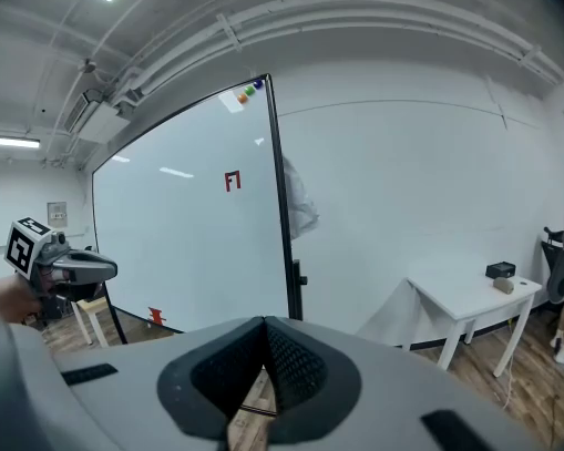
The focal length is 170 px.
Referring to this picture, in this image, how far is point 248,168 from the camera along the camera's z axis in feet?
1.510

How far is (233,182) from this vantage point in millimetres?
472

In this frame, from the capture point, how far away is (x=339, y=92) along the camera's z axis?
1.210 m

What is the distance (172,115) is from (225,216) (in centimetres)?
48.2

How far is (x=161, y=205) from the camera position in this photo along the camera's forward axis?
53.9 cm

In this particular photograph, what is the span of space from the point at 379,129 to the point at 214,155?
131.9cm

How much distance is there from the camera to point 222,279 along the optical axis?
0.498 m

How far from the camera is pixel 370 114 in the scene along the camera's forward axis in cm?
116.8

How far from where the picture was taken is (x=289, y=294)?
1.476ft

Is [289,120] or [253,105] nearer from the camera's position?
[253,105]

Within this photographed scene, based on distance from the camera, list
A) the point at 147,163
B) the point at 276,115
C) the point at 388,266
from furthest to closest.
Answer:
the point at 388,266 → the point at 147,163 → the point at 276,115

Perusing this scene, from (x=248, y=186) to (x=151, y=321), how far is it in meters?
0.827

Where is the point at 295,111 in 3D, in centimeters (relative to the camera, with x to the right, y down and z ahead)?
(13.1, -97.9, 130.3)

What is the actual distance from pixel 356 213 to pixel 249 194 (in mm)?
1016

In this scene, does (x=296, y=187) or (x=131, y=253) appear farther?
(x=131, y=253)

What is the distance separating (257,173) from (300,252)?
97.4cm

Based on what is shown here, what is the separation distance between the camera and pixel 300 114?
1295 millimetres

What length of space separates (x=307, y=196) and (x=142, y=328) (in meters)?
2.323

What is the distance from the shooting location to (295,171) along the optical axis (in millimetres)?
463

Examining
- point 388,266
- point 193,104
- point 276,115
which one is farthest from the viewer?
point 388,266

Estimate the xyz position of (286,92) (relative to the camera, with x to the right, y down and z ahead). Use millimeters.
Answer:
(65, -1204, 1314)

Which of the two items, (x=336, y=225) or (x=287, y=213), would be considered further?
(x=336, y=225)

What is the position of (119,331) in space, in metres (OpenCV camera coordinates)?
(-1.138, 0.744, 0.716)
